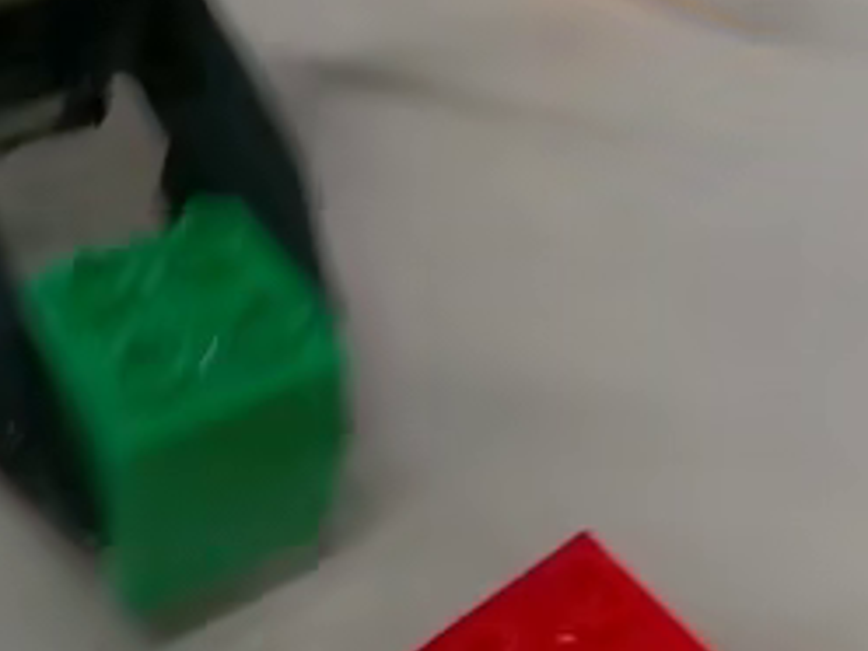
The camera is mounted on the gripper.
Horizontal centring check: should the green cube @ (190,348) move left or right, with the camera held still? right
With the gripper fingers opening to 0.02 m, is the green cube @ (190,348) narrow enough to fit between them? no
